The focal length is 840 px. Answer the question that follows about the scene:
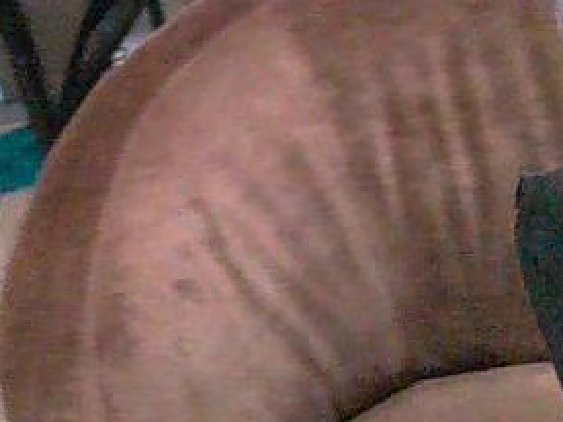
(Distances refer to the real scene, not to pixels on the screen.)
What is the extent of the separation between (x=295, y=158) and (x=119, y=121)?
0.454 ft

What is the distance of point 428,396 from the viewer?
0.731 m

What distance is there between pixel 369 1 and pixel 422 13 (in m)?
0.043

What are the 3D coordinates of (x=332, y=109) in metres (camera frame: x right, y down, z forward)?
(0.040, -0.080, 0.660)

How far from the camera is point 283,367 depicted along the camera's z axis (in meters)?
0.649

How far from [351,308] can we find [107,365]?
8.60 inches

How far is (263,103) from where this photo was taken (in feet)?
2.118

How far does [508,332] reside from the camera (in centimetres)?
72.0

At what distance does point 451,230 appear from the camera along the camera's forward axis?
0.682 metres

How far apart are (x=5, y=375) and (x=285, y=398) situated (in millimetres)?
215

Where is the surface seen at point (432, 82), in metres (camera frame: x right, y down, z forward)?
(0.118, -0.101, 0.661)

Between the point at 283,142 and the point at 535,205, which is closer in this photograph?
the point at 535,205

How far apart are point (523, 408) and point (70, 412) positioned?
36.3 centimetres

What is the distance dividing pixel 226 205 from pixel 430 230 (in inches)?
6.75

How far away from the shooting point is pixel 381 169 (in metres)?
0.668

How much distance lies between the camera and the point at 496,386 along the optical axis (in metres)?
0.727

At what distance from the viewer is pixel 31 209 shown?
60.2cm

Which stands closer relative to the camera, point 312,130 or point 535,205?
point 535,205

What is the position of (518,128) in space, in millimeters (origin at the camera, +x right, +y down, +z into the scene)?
(182, -65, 661)

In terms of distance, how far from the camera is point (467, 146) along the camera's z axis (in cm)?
66.6
